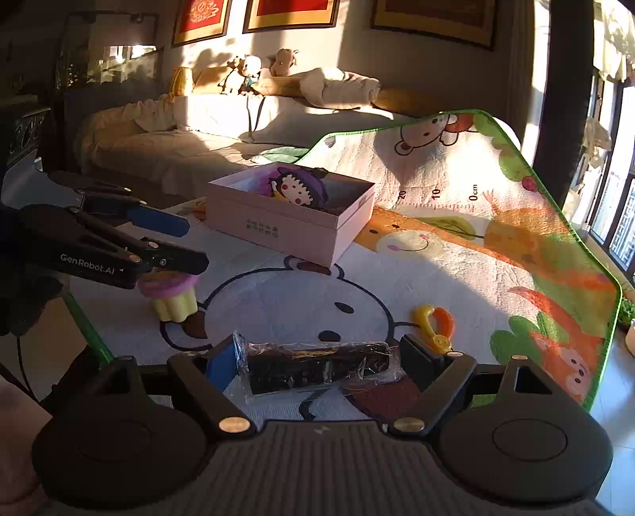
depth of pixel (490, 236): 58.1 centimeters
real distance pixel (205, 45) to pixel (490, 236): 239.1 centimeters
distance between pixel (242, 235) and pixel (228, 404): 33.6 centimeters
camera-to-pixel (228, 404) distance: 6.7 centimeters
greater camera distance (pixel (205, 45), pixel (248, 22)): pixel (205, 45)
distance between pixel (533, 89) and pixel (248, 22): 183.7 centimeters
pixel (231, 235) z-depth: 39.3 centimeters
